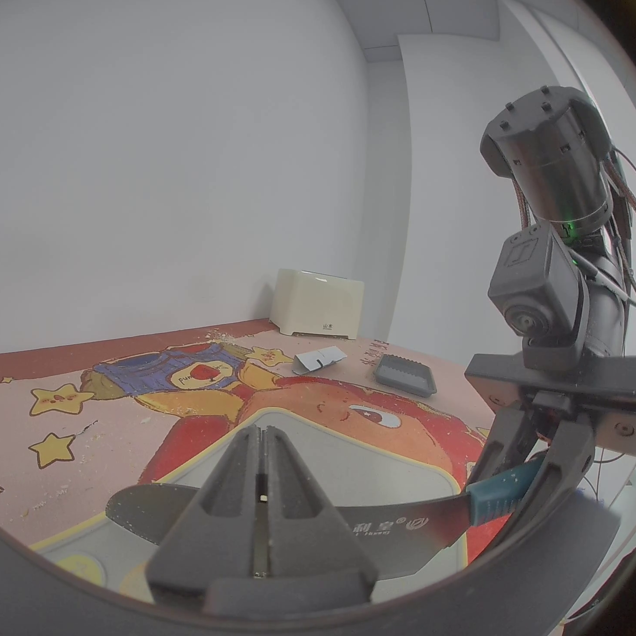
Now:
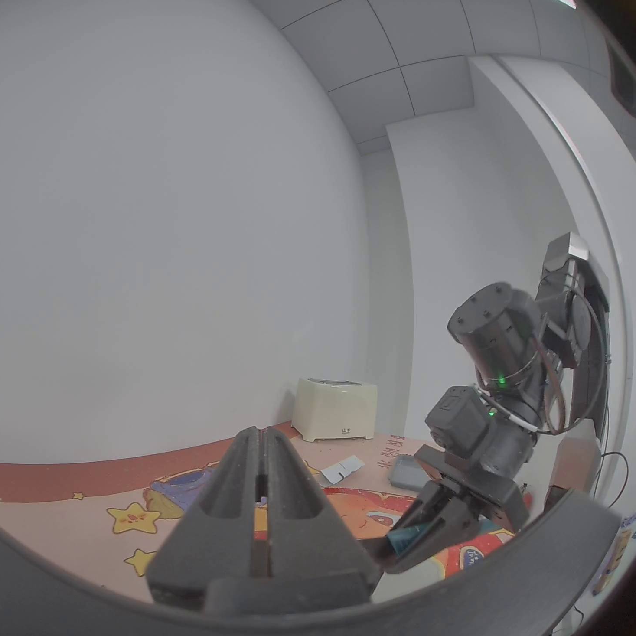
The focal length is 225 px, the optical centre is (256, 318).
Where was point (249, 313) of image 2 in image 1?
[222, 186]
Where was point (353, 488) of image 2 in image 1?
[333, 379]
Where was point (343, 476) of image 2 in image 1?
[321, 364]
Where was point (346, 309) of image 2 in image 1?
[336, 211]
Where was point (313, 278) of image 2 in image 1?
[300, 166]
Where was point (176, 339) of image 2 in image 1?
[129, 203]
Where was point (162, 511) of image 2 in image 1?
[98, 391]
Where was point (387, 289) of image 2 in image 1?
[382, 201]
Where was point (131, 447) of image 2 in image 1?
[80, 330]
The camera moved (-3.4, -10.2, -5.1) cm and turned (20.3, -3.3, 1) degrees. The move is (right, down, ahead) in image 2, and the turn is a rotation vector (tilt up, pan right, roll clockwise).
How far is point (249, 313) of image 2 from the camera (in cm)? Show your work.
Match in image 1: (222, 186)
Lens distortion: too large to triangulate
Estimated depth ~ 57.2 cm
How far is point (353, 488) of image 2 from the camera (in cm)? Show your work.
Match in image 1: (333, 379)
Lens distortion: too large to triangulate
Estimated depth ~ 32.1 cm
